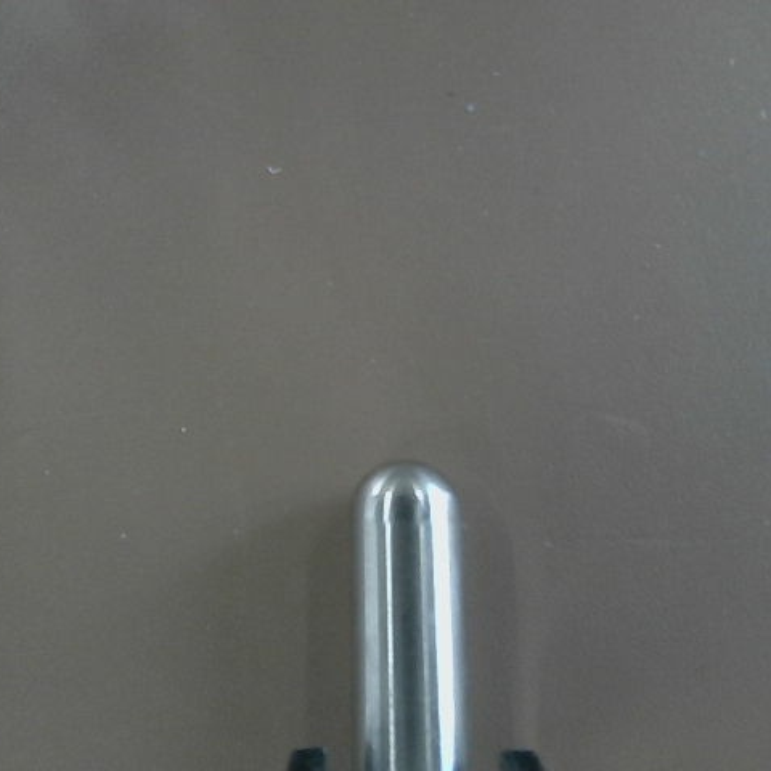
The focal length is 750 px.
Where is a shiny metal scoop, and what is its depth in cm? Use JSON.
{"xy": [413, 730], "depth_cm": 16.0}
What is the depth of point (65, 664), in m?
0.175
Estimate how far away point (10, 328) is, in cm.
18.6
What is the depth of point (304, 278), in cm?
18.4
